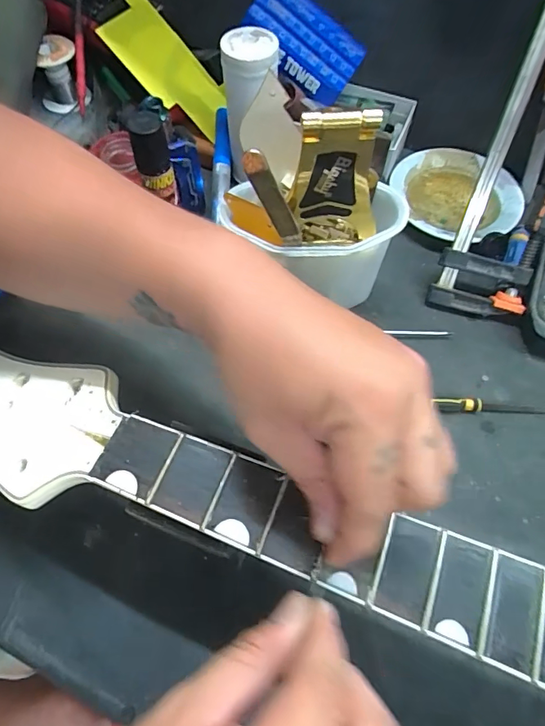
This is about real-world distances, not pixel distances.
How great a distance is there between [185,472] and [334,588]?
96mm

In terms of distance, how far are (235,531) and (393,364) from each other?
0.120 meters

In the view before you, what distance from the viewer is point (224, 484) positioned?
9.47 inches

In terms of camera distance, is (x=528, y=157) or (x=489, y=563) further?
(x=528, y=157)

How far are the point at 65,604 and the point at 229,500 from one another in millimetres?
163

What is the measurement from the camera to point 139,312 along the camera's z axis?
24.4cm

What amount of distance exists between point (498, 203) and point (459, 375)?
205 millimetres

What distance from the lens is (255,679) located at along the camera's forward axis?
0.171 metres

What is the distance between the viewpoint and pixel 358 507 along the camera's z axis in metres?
0.183

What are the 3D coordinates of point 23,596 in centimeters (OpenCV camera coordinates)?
(-16.9, 15.9, 30.4)

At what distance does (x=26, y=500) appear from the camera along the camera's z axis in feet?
0.836

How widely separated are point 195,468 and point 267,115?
0.813 ft

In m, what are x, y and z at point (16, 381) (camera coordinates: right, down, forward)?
(-0.179, 0.013, 0.312)

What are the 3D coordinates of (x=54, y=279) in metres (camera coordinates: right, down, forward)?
(-0.120, -0.046, 0.246)

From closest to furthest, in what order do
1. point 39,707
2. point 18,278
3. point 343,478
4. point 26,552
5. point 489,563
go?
point 343,478 < point 489,563 < point 18,278 < point 26,552 < point 39,707

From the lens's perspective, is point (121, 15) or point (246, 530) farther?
point (121, 15)

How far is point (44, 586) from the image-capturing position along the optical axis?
1.010ft

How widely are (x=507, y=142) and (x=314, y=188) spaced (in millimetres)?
188

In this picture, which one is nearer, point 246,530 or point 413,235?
point 246,530

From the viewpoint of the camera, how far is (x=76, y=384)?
0.297 metres

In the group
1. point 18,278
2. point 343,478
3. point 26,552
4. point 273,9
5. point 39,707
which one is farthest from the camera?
point 39,707

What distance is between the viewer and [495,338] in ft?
1.336

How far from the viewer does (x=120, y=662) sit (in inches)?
11.25
